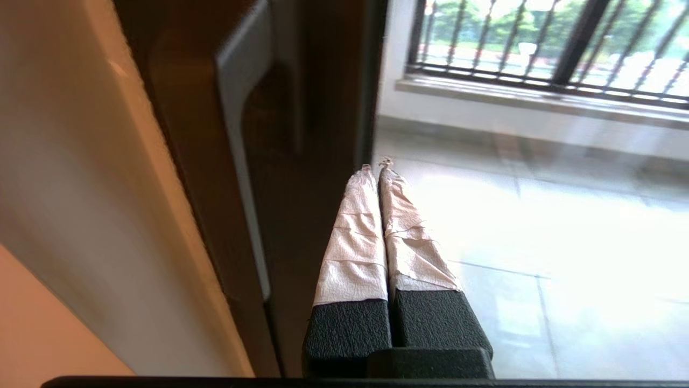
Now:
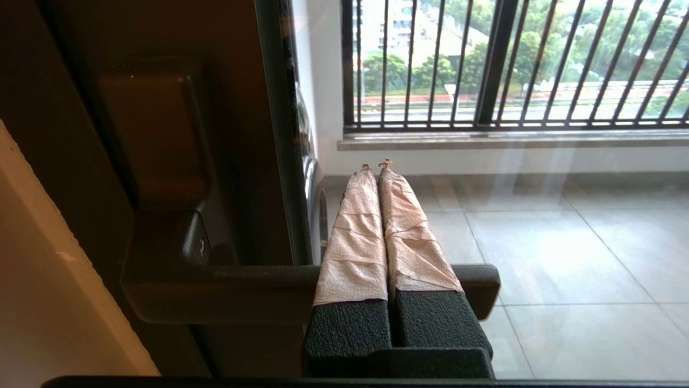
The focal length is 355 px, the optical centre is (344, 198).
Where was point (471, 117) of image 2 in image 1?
[548, 76]
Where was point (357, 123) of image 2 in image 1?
[420, 63]
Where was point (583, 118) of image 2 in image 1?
[682, 95]
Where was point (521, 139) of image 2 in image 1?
[601, 109]
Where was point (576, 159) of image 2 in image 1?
[664, 141]
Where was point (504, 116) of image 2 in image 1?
[585, 81]
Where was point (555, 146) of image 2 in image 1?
[641, 122]
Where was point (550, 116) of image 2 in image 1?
[641, 88]
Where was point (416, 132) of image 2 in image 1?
[483, 83]
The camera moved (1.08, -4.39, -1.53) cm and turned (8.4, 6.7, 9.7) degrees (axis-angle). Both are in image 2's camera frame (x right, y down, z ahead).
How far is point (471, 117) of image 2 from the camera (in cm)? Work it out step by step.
Match in image 1: (548, 76)
Lens distortion: small
Without the rotation = (548, 76) rotated by (-8.4, -6.7, -9.7) degrees = (472, 111)
Disparity in y = 111 − 117 = -6 px, too small to triangulate
Depth by eye ≈ 222.9 cm
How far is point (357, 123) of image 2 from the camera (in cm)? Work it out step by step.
Match in image 1: (420, 63)
Lens distortion: small
Without the rotation = (420, 63) rotated by (-8.4, -6.7, -9.7) degrees = (357, 114)
Disparity in y = 114 − 123 = -9 px, too small to triangulate
Depth by eye ≈ 224.4 cm
